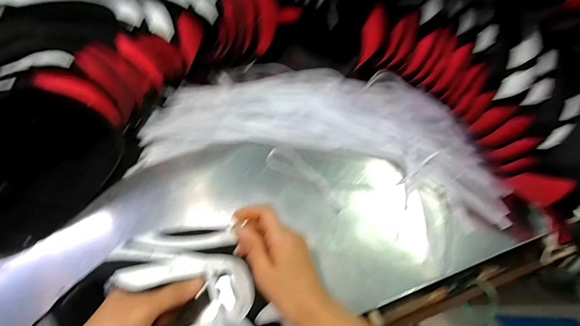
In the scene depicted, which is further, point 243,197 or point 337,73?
point 337,73

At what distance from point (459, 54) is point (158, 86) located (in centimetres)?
40.2

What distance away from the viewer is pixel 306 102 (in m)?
0.47

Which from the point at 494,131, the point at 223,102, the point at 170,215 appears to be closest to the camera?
the point at 494,131

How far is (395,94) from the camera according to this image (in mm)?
484

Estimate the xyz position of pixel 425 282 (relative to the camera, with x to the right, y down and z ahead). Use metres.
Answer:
(0.168, 0.148, 0.383)

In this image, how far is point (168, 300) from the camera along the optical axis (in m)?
0.30

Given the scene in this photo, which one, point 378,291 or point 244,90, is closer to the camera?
point 378,291

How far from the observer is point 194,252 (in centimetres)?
34.6

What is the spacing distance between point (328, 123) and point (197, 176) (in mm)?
204

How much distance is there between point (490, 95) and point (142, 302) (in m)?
0.43

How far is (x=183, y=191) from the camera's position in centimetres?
42.9

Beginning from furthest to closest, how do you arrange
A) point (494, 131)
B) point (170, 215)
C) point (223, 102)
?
point (223, 102)
point (170, 215)
point (494, 131)

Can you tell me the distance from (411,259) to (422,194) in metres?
0.09

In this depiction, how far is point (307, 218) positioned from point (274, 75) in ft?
0.79

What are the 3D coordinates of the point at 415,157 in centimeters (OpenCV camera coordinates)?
(17.4, -0.7, 43.0)

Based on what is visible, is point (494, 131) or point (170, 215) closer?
point (494, 131)

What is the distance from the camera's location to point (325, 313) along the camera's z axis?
11.44 inches

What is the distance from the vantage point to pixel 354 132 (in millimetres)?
458

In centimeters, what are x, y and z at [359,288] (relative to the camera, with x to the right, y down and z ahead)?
(8.5, 15.3, 37.9)

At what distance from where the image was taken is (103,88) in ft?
1.23

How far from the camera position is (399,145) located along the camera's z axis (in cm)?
44.5

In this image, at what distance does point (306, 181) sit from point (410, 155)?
15.0 centimetres
